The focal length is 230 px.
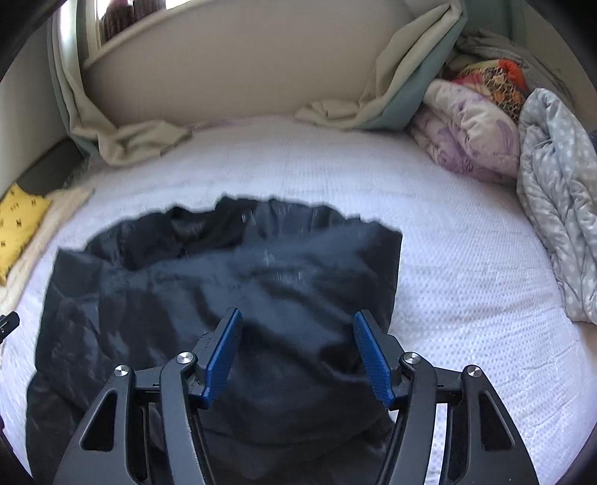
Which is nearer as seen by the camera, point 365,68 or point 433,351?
point 433,351

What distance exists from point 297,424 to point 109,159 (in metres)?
0.896

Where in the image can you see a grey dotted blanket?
(560, 209)

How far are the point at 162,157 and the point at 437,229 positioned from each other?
70.1cm

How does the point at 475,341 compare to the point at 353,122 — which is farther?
the point at 353,122

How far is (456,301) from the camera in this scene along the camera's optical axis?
208 mm

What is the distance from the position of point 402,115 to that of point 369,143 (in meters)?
0.134

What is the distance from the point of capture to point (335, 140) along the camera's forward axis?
0.505 m

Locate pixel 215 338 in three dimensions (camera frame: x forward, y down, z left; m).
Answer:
(0.084, 0.033, 0.032)

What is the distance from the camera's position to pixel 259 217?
10.41 inches

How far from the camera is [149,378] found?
2.47 inches

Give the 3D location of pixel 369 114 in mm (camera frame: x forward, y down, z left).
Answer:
(492, -365, -192)

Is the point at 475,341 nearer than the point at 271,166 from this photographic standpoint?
Yes

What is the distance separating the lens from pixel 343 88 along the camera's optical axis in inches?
23.92

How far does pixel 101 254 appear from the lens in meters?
0.270

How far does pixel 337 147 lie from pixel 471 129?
300 millimetres

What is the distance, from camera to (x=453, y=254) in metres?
0.249

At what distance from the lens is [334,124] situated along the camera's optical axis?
566mm
